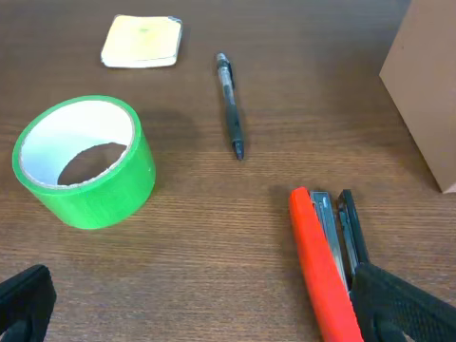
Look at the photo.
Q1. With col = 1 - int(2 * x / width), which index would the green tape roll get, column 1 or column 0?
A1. column 1

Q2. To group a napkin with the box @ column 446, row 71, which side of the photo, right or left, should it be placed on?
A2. right

